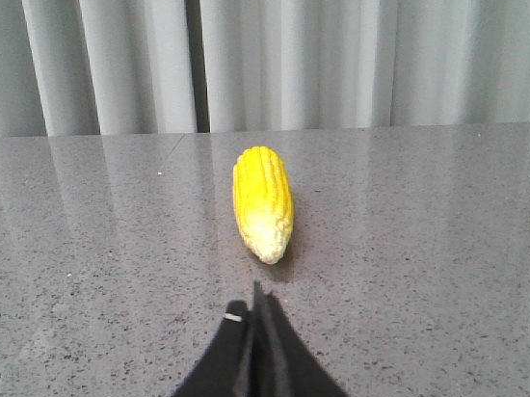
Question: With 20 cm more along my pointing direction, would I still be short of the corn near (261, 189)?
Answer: Yes

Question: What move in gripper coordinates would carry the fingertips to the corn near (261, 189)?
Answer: 0.7 cm to the right, then 4.6 cm down, then 24.9 cm forward

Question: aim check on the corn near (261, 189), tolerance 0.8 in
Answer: No

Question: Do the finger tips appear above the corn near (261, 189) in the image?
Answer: No

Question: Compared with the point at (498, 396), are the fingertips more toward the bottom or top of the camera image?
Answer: Top

